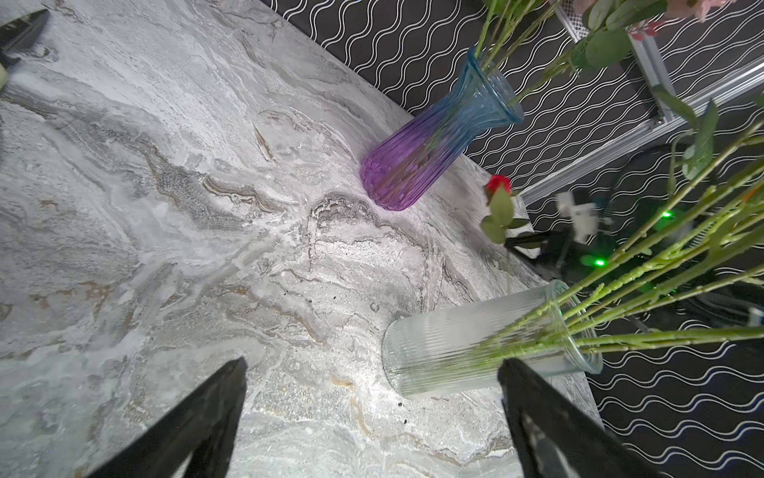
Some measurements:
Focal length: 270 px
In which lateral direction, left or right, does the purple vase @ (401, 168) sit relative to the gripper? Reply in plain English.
To reach the purple vase @ (401, 168), the hand has to go right.
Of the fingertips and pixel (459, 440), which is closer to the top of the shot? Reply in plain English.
The fingertips are nearer the top of the shot than pixel (459, 440).
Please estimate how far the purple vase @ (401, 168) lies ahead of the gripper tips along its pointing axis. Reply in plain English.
Only counting the approach direction, the purple vase @ (401, 168) is forward of the fingertip plane by 31.2 cm.
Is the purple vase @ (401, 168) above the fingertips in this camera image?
Yes.
